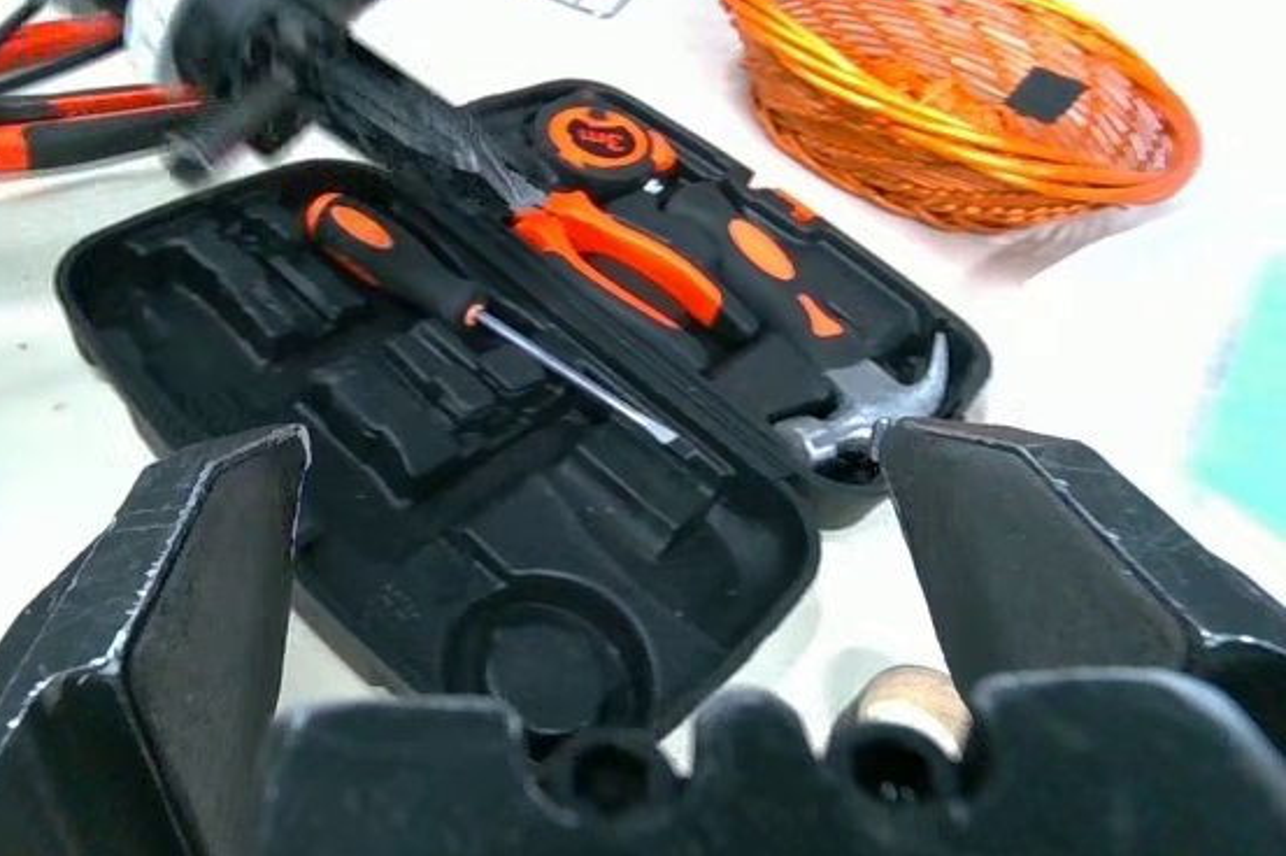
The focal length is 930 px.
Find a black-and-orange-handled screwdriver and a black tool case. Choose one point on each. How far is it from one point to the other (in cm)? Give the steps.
Black-and-orange-handled screwdriver: at (352, 233), depth ≈ 32.8 cm
Black tool case: at (503, 540), depth ≈ 26.2 cm
Difference in the image plane ≈ 11.5 cm
Depth difference = 32.8 − 26.2 = 6.6 cm
Distance = √(difference in the image plane² + depth difference²) = √(11.5² + 6.6²) = 13.3 cm
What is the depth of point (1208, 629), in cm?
6.0
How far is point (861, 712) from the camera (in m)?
0.259
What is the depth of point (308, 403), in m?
0.290
